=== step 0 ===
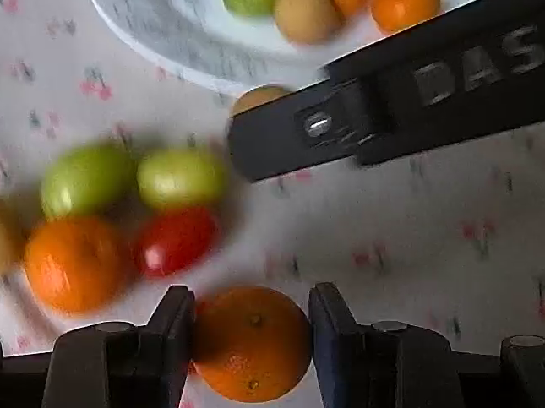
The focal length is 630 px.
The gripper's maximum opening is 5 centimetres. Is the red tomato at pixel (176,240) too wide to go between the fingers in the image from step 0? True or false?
false
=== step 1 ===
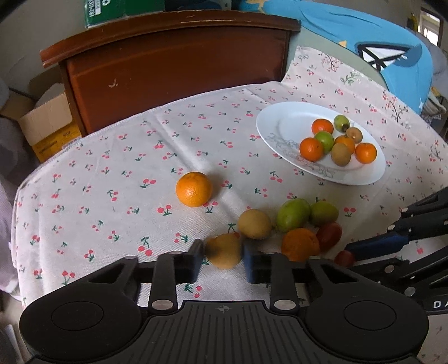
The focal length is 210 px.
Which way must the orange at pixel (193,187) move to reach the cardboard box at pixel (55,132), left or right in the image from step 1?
left
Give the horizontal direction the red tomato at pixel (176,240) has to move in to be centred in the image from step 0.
right
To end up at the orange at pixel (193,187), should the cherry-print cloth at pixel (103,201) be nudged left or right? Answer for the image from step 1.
right
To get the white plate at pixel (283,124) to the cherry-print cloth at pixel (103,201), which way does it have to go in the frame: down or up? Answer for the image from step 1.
down
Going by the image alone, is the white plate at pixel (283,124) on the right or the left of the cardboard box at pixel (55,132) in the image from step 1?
right
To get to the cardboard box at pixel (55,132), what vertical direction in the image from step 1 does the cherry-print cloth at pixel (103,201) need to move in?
up
